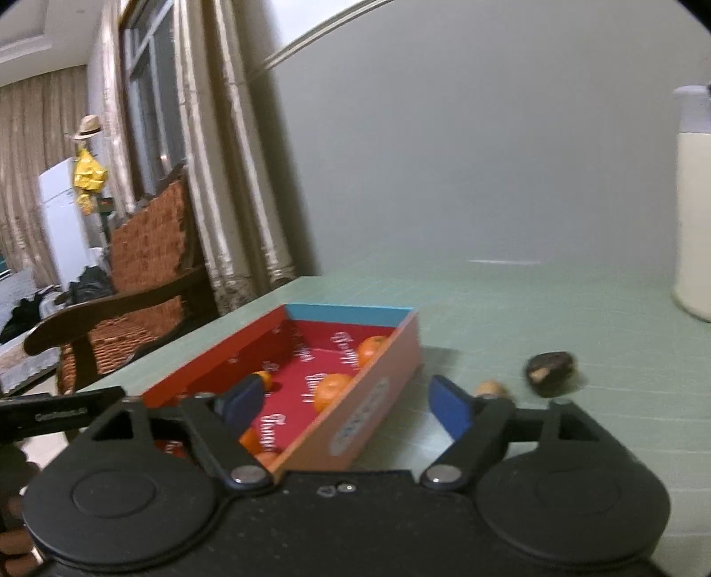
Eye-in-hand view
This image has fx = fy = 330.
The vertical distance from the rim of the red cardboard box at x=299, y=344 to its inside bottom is 5.5 cm.
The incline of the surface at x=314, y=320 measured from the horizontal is 86 degrees.
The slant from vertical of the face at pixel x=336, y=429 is 2 degrees.
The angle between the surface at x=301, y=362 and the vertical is 89 degrees.
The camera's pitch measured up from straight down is 72 degrees.
